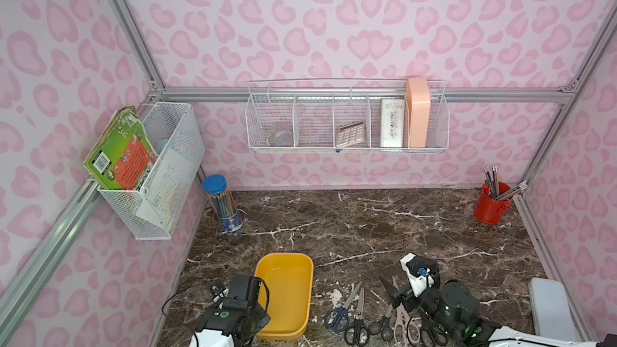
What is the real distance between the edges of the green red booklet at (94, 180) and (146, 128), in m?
0.184
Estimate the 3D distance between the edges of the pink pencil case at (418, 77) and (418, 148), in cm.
18.6
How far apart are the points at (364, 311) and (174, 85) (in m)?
0.845
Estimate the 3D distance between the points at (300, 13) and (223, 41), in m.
0.220
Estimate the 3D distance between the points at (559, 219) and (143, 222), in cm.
122.8
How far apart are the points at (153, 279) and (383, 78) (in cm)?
88.6
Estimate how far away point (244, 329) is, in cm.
60.7
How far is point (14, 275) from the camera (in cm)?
55.8
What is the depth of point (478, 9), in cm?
82.6
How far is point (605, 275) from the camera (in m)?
0.902
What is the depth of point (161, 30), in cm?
85.3
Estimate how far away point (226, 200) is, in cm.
101.3
